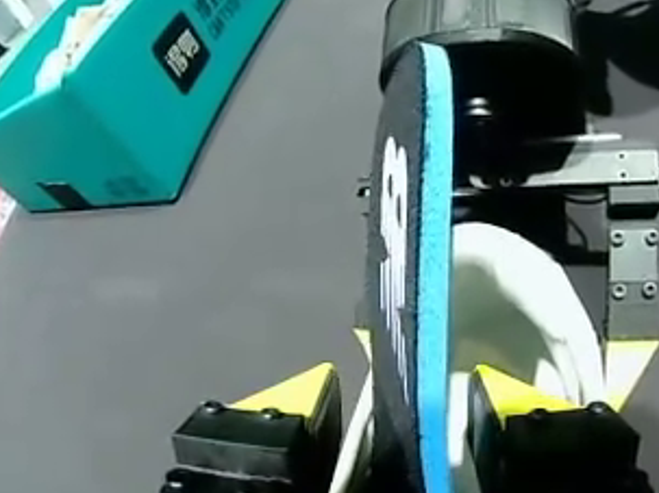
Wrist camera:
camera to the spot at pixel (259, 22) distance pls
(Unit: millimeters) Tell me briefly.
About 454 mm.

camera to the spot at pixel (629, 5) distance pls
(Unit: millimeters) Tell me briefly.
About 283 mm.

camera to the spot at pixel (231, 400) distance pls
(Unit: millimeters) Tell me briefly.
About 260 mm.

